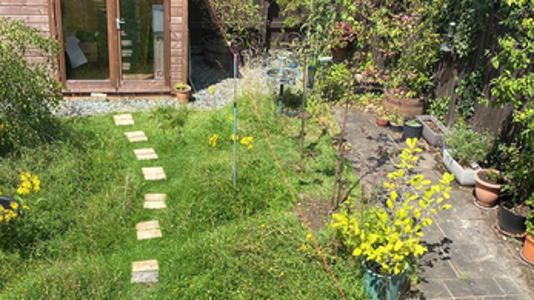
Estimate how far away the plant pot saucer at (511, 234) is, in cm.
788.1
